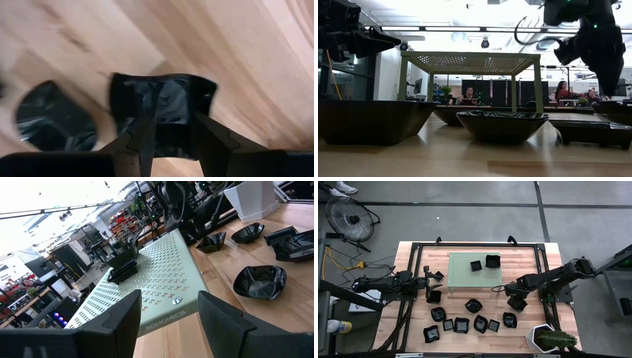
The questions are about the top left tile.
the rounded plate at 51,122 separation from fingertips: 14.2 cm.
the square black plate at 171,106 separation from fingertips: 4.0 cm.
